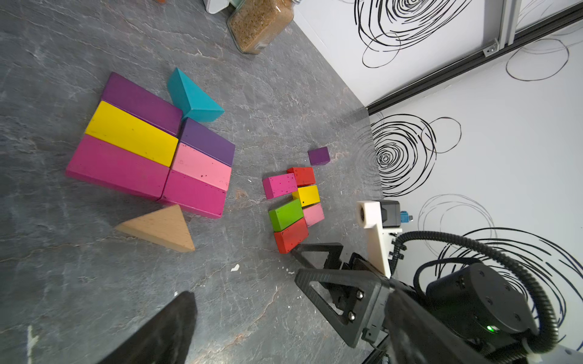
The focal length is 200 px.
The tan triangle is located 12cm from the end effector's fingertips.
